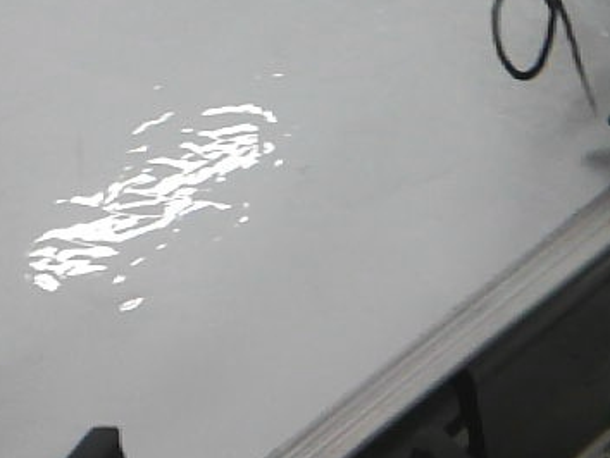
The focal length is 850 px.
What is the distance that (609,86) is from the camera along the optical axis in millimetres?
352

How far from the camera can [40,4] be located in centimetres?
27.2

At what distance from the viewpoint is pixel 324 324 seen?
0.312 meters

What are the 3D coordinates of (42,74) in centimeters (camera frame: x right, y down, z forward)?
(-8.5, -5.0, 27.3)

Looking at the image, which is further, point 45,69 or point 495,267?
point 495,267

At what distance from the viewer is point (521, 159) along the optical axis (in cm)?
33.9

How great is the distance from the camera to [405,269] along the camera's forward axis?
1.059 feet

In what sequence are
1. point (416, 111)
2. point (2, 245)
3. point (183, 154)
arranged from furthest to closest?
1. point (416, 111)
2. point (183, 154)
3. point (2, 245)

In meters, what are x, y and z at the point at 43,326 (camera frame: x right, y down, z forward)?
(-0.085, 0.032, 0.272)

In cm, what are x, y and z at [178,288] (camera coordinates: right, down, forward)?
(-4.4, 2.1, 29.2)

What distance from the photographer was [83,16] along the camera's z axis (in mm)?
277

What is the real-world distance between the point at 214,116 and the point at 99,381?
0.324 ft

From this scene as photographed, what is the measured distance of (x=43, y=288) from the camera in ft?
0.894

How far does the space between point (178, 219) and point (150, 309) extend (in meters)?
0.032

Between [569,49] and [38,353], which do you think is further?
[569,49]

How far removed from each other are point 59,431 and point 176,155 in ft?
0.328

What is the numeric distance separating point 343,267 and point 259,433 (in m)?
0.067

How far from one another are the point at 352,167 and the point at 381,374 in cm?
7.8

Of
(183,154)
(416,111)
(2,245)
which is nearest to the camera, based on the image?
(2,245)

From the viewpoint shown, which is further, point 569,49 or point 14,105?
point 569,49

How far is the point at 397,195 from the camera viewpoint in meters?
0.321

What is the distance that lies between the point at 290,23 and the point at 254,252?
0.083m

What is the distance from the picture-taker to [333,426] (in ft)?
1.022
